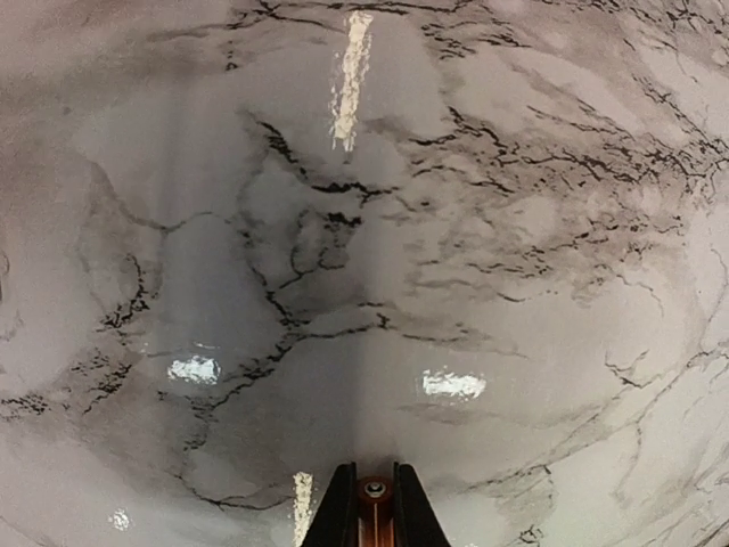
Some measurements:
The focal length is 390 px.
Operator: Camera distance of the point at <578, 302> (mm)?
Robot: 93
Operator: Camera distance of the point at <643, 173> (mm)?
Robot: 87
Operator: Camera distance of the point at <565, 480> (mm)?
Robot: 109
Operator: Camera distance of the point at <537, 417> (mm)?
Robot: 99
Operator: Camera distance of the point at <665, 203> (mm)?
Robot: 90
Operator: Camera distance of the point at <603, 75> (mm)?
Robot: 79
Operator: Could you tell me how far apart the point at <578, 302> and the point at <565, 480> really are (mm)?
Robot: 66
